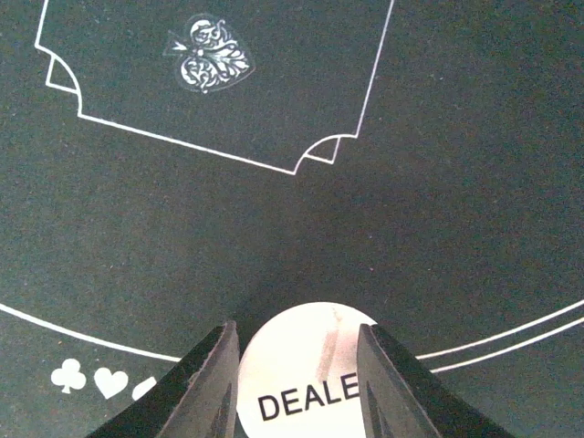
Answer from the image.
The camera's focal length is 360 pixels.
The camera is separated from point (311, 297) by 3.9 inches.
Along the camera's viewing axis, the black mat located at (275, 229) is 3.8 inches out.
The black mat located at (275, 229) and the white round button located at (306, 366) sit about 1.5 inches from each other.
The image puts the white round button located at (306, 366) at a depth of 3.7 inches.
The estimated depth of point (371, 96) from the camera is 3.8 inches.
The estimated distance from point (108, 120) to point (241, 108) is 1.4 inches.
The estimated depth of point (520, 285) from the camera is 4.1 inches.
